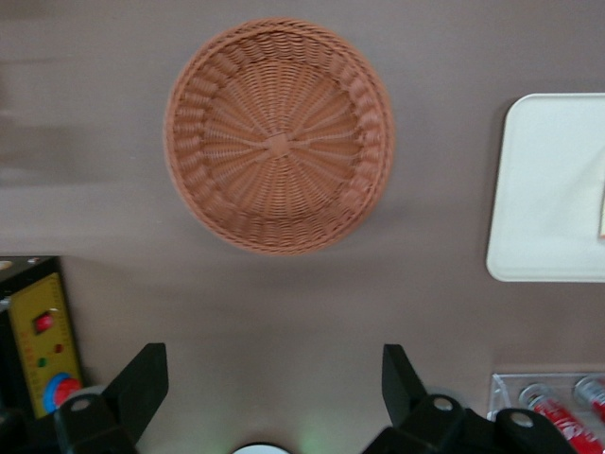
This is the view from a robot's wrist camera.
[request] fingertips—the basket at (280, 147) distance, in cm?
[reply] 38.4 centimetres
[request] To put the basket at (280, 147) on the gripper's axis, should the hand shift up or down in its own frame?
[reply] up
